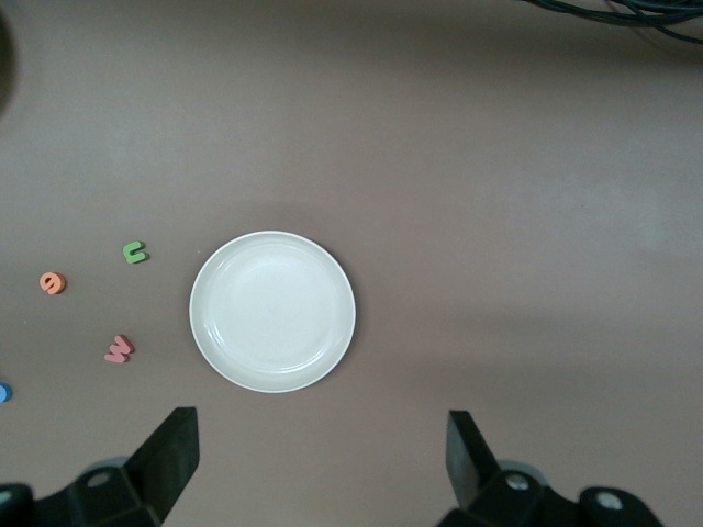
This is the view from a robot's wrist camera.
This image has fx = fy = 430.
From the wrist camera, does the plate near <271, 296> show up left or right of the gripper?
Left.

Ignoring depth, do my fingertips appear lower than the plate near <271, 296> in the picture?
Yes.

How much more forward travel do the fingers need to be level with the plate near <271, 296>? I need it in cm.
About 36.5 cm.

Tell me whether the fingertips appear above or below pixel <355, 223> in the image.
Below.

